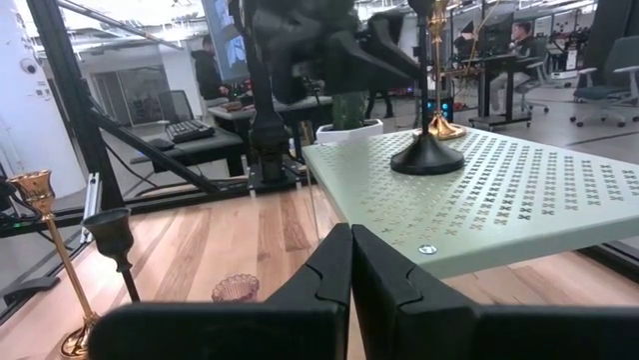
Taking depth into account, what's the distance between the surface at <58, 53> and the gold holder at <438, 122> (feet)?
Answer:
2 feet
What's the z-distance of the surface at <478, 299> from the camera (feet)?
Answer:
1 foot
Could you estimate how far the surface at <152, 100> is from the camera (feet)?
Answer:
12 feet
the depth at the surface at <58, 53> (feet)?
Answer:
2 feet
